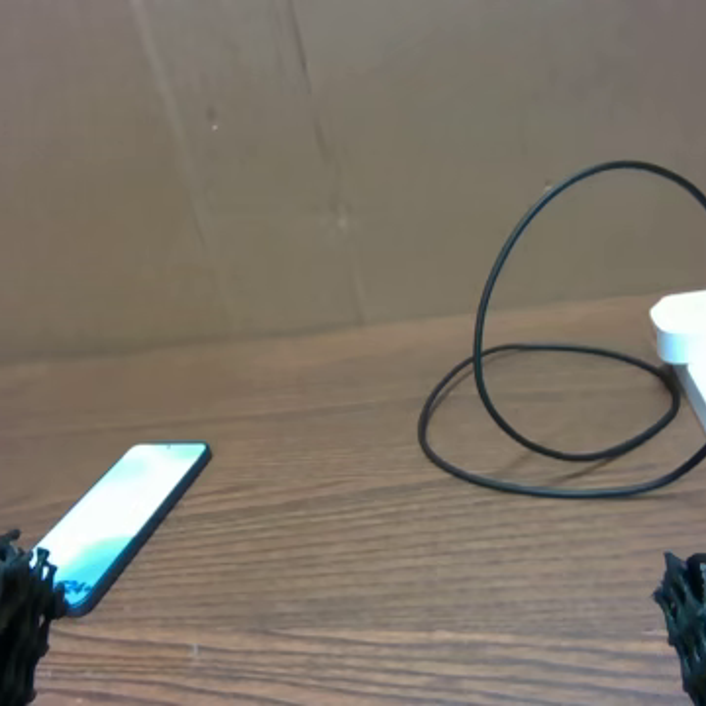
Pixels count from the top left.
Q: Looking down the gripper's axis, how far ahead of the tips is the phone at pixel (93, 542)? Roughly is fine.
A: roughly 25 centimetres
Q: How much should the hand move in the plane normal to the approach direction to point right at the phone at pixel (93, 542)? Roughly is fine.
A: left: 18 centimetres, down: 21 centimetres
